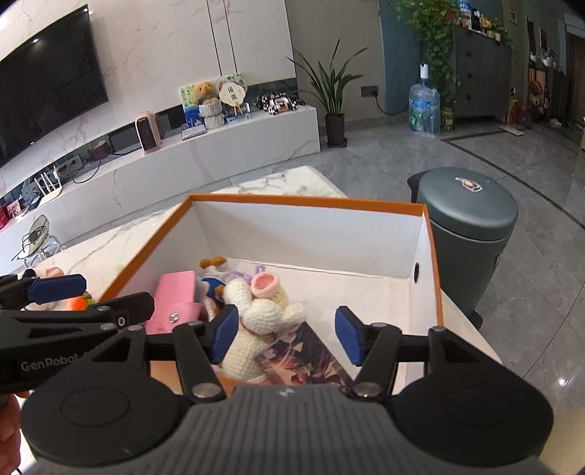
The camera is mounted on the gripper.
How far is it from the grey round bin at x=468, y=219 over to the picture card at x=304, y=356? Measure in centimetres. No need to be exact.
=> 41
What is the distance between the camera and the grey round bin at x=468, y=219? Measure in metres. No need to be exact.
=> 0.43
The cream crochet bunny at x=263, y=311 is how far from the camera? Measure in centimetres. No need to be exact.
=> 24
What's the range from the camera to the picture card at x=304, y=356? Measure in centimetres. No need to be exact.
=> 22
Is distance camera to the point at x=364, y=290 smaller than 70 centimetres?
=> yes
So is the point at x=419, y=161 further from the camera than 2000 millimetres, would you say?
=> no
